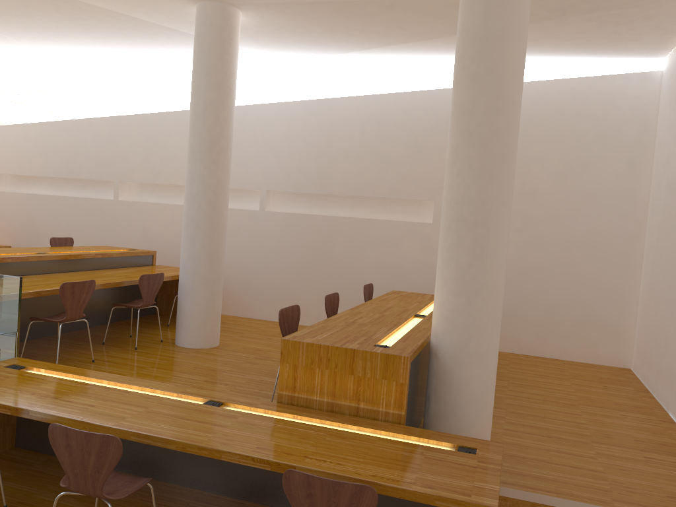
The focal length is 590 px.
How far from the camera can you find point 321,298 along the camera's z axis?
23.6ft

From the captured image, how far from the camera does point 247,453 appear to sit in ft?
8.73

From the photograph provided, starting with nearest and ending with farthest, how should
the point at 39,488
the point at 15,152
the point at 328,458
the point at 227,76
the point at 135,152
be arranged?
the point at 328,458, the point at 39,488, the point at 227,76, the point at 135,152, the point at 15,152

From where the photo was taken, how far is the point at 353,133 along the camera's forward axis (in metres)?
7.03

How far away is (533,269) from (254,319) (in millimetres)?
3410

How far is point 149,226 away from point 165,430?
215 inches

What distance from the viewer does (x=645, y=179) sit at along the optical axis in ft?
20.1

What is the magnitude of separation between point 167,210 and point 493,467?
6123mm

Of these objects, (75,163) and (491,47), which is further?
(75,163)

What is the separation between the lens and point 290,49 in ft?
22.0

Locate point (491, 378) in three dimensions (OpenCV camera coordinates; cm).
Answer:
(94, 77, 359)

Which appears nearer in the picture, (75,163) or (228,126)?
(228,126)

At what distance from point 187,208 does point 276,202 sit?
2.11 m

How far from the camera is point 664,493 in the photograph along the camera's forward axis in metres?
3.12

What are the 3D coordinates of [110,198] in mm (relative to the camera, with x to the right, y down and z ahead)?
(-3238, -785, 8336)

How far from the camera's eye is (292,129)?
23.8ft

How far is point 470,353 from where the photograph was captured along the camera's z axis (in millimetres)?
3525

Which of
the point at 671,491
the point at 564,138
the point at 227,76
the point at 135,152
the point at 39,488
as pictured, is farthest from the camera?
the point at 135,152

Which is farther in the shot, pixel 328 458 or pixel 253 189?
pixel 253 189

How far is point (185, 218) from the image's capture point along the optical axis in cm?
560

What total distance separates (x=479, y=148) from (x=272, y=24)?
334cm

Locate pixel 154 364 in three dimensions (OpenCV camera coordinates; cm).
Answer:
(-154, 93, 491)

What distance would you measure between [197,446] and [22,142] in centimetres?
743
